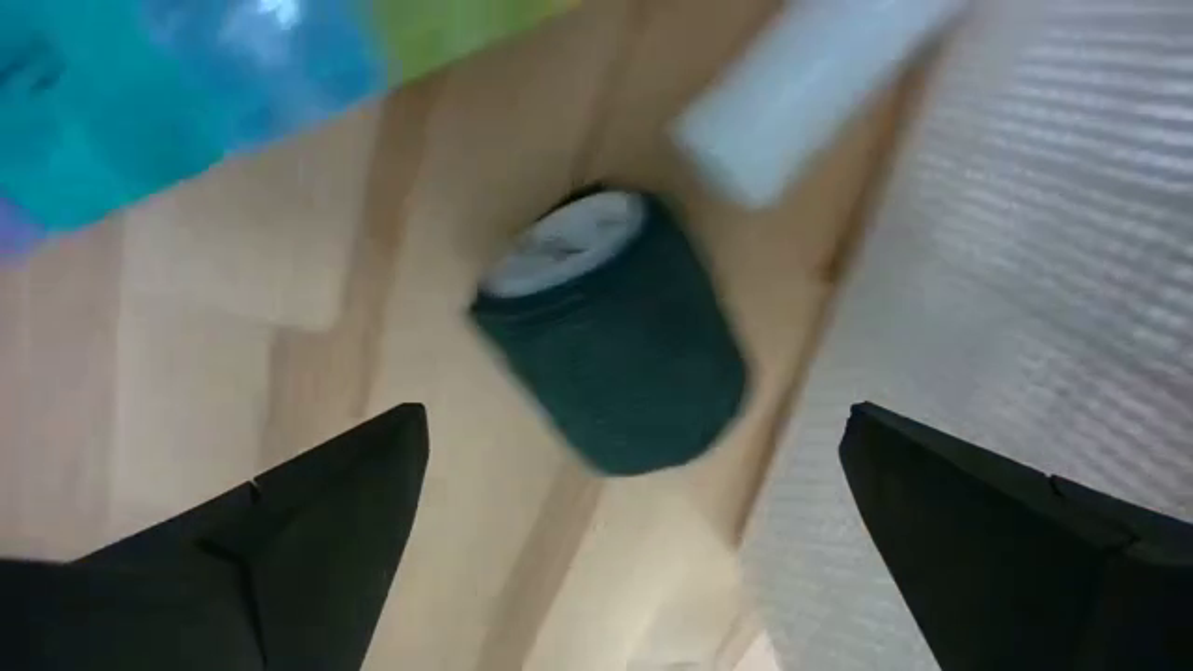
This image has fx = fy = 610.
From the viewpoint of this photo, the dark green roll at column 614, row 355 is 12.2cm away.
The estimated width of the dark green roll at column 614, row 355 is 6.3cm.
